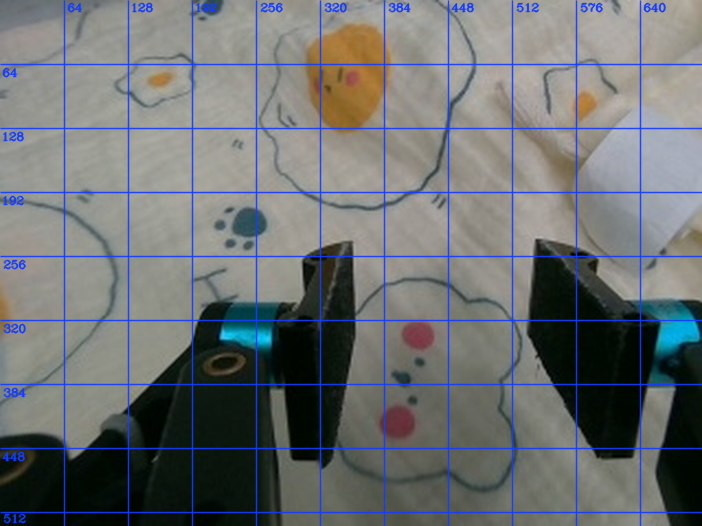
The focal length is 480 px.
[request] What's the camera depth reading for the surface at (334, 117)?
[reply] About 17.0 cm.
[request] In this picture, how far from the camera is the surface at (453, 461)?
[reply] About 11.1 cm.
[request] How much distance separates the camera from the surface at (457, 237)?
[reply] About 14.1 cm.
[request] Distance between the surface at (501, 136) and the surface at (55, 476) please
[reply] About 14.9 cm.
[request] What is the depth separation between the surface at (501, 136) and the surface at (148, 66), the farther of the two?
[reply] About 3.6 cm.
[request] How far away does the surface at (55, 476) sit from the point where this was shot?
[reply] About 5.2 cm.
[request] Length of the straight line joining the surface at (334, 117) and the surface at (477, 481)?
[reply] About 12.4 cm.
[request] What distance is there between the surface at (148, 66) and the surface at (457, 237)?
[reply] About 14.1 cm.
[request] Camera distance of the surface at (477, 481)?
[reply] About 10.8 cm.
